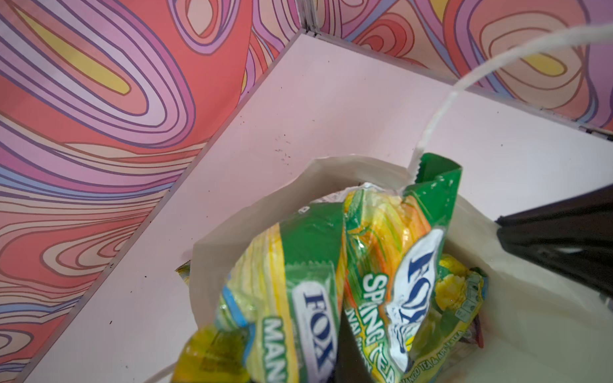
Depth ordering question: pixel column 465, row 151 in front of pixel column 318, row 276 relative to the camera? no
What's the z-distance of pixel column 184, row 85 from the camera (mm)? 459
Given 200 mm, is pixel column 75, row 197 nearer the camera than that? no
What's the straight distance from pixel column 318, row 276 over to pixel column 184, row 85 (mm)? 523
